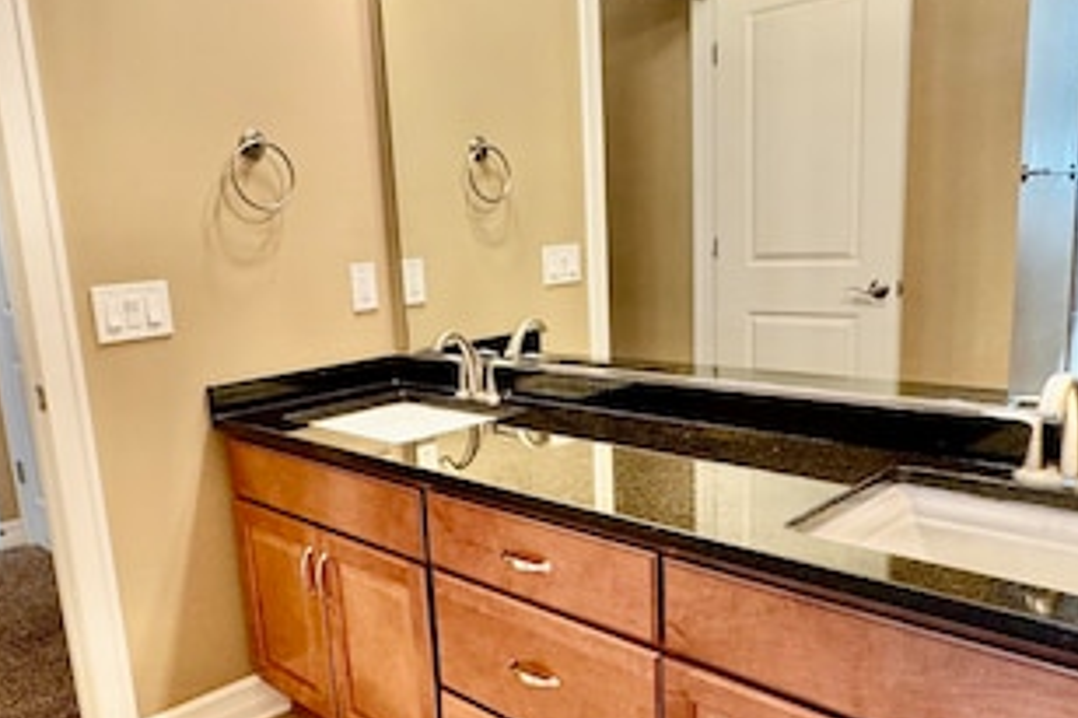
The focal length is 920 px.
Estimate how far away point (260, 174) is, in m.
2.219
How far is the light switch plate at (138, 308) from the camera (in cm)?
207.9
